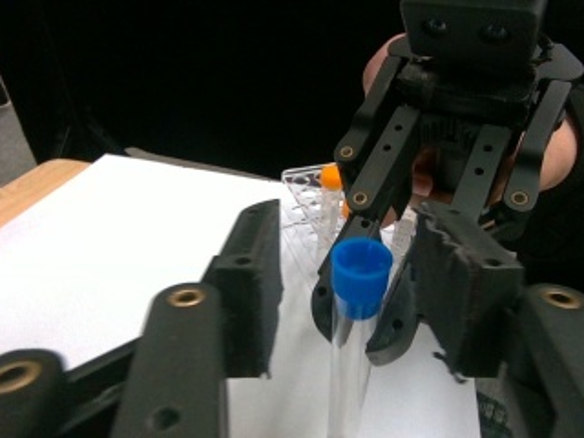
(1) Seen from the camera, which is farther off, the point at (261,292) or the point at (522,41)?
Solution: point at (522,41)
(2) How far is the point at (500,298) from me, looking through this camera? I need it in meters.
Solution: 0.071
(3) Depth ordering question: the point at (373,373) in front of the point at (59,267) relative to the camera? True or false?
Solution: true
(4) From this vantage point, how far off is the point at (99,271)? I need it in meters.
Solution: 0.399
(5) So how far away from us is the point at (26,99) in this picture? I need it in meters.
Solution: 1.324
